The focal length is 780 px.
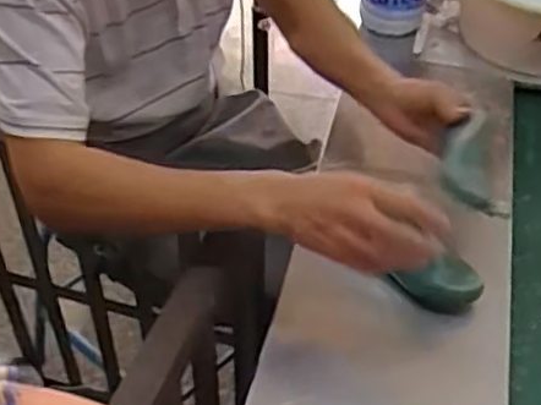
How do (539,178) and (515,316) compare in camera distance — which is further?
(539,178)

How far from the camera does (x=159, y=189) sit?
73.8 cm

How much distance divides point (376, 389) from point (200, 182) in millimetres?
265

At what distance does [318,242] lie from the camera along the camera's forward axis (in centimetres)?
71.5

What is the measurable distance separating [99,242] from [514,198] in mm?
539

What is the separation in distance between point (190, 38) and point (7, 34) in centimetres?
27.6

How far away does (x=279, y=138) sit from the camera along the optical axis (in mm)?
1157

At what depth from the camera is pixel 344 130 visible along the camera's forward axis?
1.01 metres

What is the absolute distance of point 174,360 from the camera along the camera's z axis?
0.74m

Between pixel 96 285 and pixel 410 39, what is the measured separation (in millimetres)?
619

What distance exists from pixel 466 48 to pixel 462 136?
1.408 feet

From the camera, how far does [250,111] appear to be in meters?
1.16

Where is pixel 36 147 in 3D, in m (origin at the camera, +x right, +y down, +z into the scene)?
(-0.229, -0.054, 0.770)

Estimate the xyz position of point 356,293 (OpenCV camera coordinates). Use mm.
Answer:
(90, 95, 806)

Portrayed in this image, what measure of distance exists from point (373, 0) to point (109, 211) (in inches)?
24.24

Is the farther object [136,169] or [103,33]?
[103,33]

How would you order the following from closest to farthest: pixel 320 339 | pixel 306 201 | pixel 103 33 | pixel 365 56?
pixel 306 201 < pixel 320 339 < pixel 103 33 < pixel 365 56

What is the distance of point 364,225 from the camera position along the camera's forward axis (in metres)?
0.69

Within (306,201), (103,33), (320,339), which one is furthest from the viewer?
(103,33)

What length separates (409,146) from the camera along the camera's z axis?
0.93 meters

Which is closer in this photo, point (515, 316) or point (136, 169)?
point (136, 169)

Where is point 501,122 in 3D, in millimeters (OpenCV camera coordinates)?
(310, -106, 1036)

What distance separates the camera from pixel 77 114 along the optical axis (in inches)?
31.18
